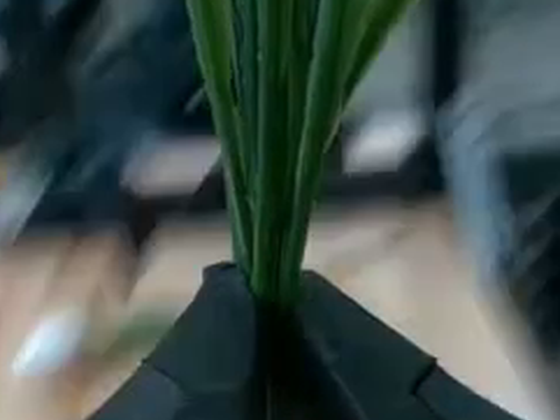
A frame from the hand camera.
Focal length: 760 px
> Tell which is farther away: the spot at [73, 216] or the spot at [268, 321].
The spot at [73, 216] is further away.
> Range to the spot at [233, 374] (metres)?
I'd estimate 0.073 meters.
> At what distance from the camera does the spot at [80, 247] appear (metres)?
Estimated at 0.714 meters.
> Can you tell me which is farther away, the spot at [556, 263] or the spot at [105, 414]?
I'd go with the spot at [556, 263].
